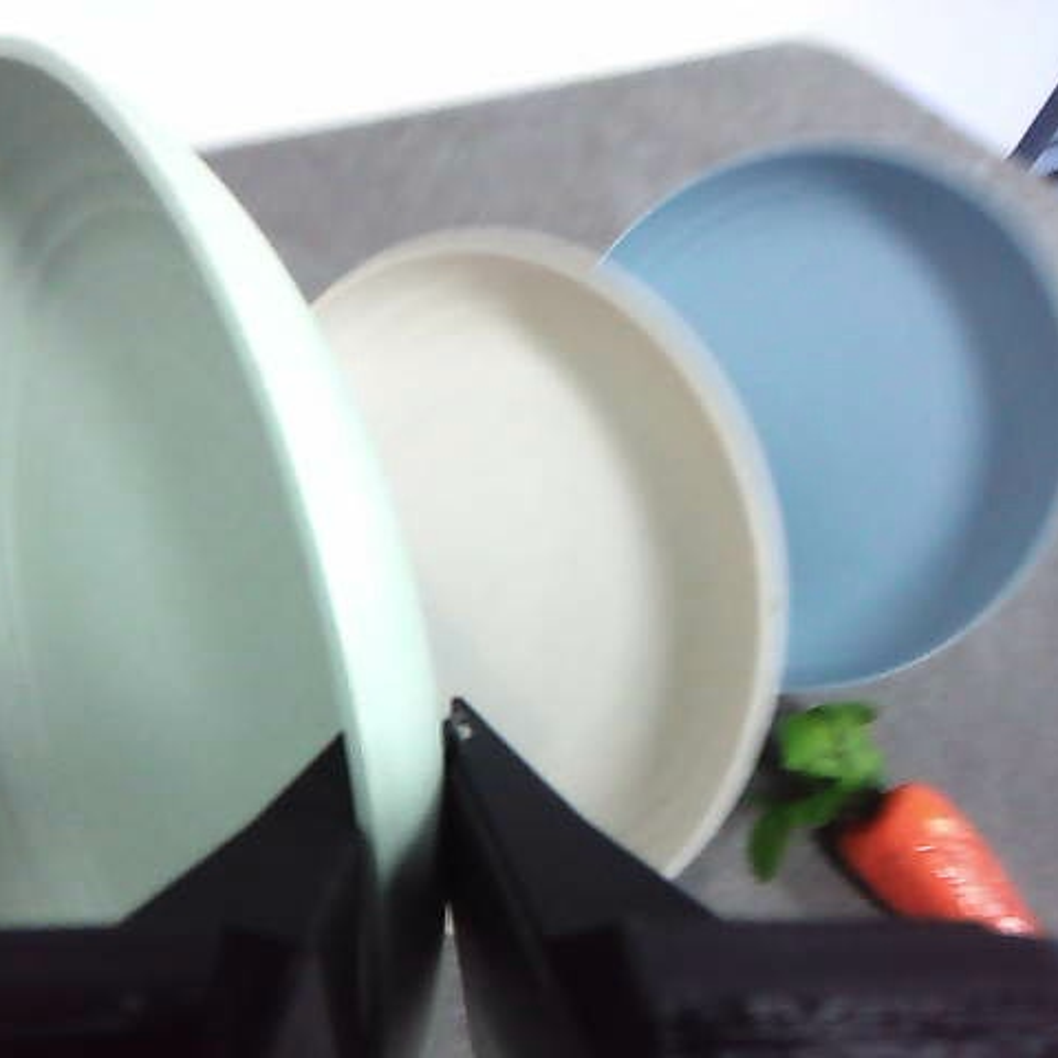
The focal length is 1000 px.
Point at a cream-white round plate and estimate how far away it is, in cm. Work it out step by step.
Position in the image: (574, 461)
Edge pixels: (488, 231), (694, 850)
Apparent span = sqrt((694 - 488)^2 + (850 - 231)^2) = 652 px
Actual span ≈ 17.3 cm
Distance = focal length * actual span / apparent span = 1000 * 17.3 / 652 = 26.5 cm
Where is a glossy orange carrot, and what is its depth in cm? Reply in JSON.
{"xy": [918, 854], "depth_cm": 34.6}
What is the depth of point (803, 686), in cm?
37.1
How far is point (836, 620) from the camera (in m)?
0.377
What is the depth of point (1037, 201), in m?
0.776
